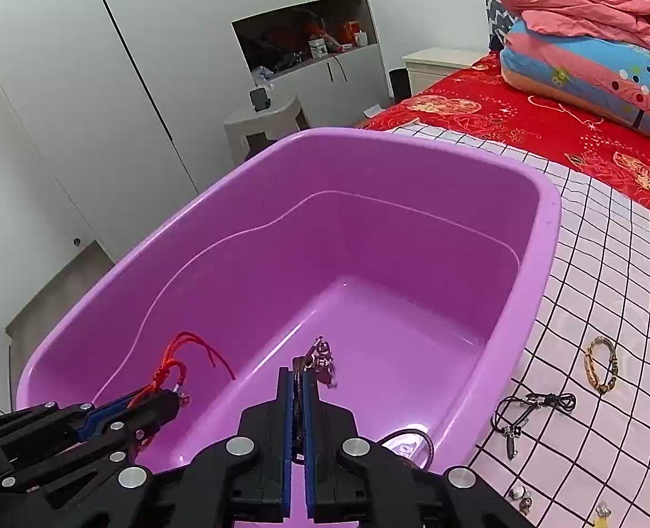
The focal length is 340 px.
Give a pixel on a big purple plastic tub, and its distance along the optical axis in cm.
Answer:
[548, 203], 16.8 cm

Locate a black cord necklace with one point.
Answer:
(532, 406)

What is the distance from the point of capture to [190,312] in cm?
27.9

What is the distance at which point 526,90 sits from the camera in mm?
810

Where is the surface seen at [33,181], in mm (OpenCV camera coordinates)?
(-1575, -523, 1305)

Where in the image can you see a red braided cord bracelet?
(172, 362)

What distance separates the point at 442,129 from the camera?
0.675m

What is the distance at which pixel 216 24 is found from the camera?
120.0 cm

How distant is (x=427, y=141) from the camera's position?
24.7cm

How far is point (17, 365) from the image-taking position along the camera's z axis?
1.182 meters

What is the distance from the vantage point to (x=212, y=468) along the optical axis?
6.3 centimetres

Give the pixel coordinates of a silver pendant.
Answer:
[321, 359]

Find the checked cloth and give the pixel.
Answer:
(622, 280)

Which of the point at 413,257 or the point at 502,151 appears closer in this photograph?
the point at 413,257

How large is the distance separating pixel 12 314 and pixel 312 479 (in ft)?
7.777

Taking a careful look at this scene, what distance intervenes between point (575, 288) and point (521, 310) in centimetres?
30.3

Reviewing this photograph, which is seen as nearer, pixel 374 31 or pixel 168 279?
pixel 168 279

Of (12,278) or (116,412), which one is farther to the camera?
(12,278)

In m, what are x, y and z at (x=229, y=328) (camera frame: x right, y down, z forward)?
(-0.093, 0.062, 0.316)

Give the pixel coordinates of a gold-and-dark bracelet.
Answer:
[601, 365]

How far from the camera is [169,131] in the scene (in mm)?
1300

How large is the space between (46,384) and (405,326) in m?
0.341

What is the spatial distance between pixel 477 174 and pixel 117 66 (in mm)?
1423
